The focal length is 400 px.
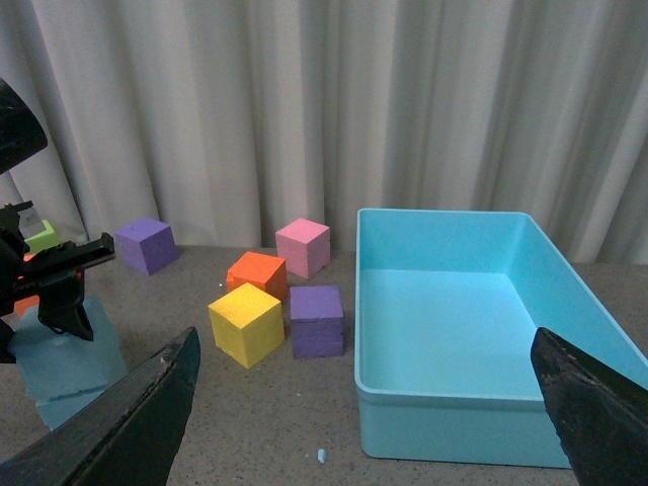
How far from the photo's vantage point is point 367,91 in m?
0.586

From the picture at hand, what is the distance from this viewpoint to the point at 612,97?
1.886 feet

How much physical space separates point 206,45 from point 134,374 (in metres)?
0.560

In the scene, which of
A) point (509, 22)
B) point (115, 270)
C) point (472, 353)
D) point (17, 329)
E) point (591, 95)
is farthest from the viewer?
point (115, 270)

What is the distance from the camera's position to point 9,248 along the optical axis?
0.289 metres

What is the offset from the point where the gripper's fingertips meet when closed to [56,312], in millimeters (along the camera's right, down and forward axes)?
(-213, 27, 204)

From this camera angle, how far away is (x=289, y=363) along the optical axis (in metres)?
0.457

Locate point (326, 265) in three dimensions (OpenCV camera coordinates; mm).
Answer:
(3, 28, 641)

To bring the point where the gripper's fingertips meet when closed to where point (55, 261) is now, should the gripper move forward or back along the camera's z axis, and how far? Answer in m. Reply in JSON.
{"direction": "forward", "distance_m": 0.206}

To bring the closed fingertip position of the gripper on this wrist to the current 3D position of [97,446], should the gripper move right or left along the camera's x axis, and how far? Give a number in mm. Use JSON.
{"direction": "left", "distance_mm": 43}

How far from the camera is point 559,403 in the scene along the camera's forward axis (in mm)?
89

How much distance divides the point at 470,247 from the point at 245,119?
15.29 inches

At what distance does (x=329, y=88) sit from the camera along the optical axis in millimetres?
600

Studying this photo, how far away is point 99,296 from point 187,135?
0.269 m

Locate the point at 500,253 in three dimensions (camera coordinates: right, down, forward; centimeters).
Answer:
(26.1, 0.8, 59.7)

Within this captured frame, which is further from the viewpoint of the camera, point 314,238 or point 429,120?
point 429,120

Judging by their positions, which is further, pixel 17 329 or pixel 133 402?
pixel 17 329

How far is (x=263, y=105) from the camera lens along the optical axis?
0.618 m

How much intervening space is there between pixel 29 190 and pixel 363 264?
1.801 feet

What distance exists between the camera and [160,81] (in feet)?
1.921

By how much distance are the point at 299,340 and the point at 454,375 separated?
17.4 cm

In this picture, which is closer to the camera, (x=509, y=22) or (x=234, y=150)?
(x=509, y=22)

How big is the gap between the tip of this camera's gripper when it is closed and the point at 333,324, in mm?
344

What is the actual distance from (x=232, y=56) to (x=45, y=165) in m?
0.349

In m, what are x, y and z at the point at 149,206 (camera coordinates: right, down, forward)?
(-0.291, -0.070, 0.668)

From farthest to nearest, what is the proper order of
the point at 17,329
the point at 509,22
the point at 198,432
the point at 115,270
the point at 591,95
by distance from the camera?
the point at 115,270, the point at 591,95, the point at 509,22, the point at 198,432, the point at 17,329

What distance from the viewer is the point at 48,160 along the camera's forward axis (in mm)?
630
